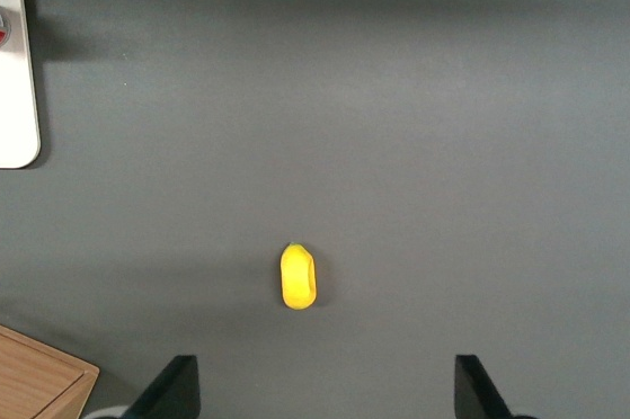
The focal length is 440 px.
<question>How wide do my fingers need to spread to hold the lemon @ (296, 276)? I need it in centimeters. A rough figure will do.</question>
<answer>Something like 5 centimeters.</answer>
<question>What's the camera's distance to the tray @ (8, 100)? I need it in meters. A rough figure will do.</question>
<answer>Somewhere near 0.54 meters.</answer>
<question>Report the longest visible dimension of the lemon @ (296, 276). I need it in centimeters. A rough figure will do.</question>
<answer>Roughly 9 centimeters.</answer>
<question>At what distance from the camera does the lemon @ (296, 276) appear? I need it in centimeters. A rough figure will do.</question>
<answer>The lemon @ (296, 276) sits about 55 centimeters away.</answer>
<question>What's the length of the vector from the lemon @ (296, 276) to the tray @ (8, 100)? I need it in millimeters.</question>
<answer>About 426 millimeters.</answer>
